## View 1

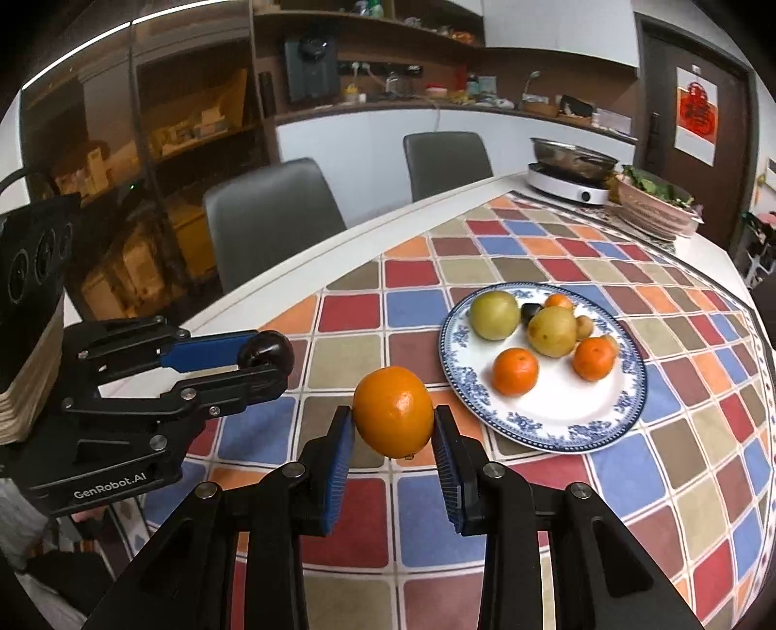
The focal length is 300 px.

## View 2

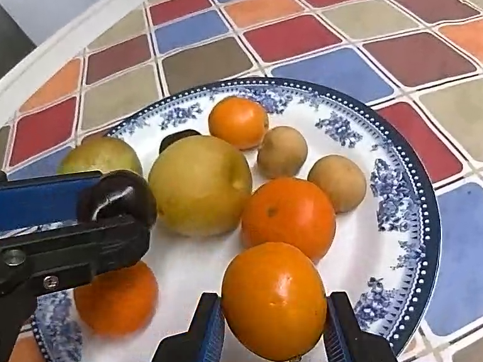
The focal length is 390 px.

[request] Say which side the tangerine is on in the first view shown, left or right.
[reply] right
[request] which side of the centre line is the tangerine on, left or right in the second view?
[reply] left
